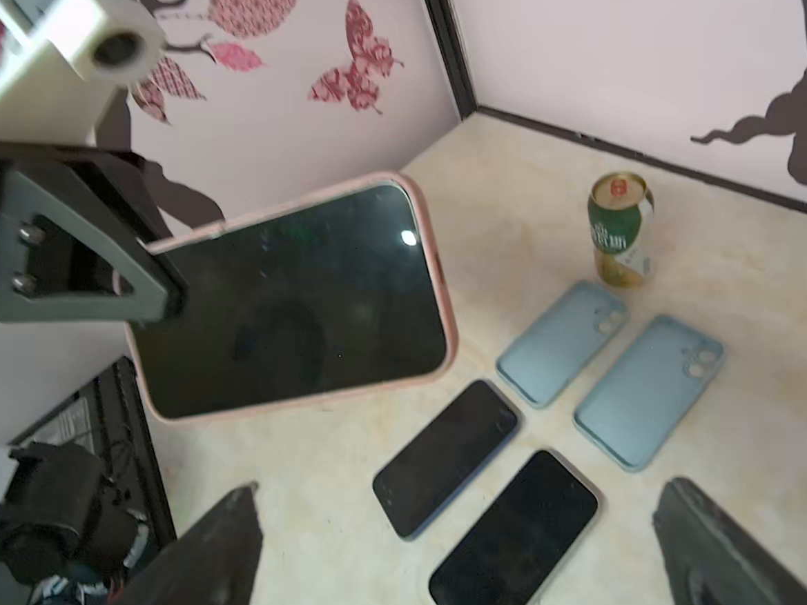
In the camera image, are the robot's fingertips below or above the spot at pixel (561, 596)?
above
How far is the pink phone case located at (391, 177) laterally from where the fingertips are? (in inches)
0.9 in to the left
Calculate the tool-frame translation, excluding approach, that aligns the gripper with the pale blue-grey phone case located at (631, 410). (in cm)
16.6 cm to the right, then 23.8 cm down
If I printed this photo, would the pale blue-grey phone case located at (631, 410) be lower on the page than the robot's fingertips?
no
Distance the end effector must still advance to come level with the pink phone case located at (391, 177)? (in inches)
3.8 in
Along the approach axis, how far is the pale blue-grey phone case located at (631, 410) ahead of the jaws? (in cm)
25.7 cm
